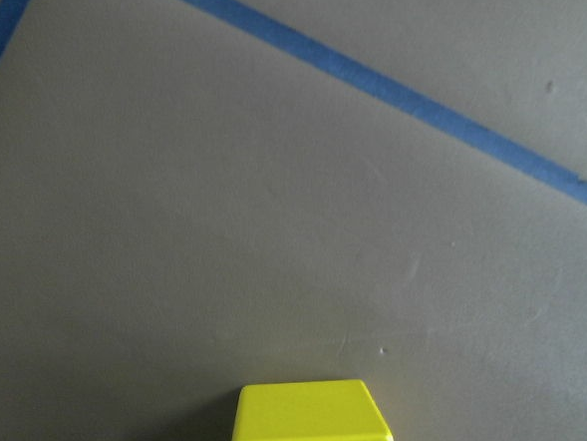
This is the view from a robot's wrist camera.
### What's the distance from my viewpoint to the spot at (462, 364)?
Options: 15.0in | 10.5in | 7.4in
7.4in

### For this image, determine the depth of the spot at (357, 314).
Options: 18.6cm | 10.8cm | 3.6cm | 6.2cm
18.6cm

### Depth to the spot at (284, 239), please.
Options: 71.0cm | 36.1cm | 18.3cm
18.3cm

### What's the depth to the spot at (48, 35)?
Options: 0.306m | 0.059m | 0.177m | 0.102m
0.177m

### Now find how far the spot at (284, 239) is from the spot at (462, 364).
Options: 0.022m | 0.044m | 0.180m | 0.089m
0.089m

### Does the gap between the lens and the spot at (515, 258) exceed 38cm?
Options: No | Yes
No

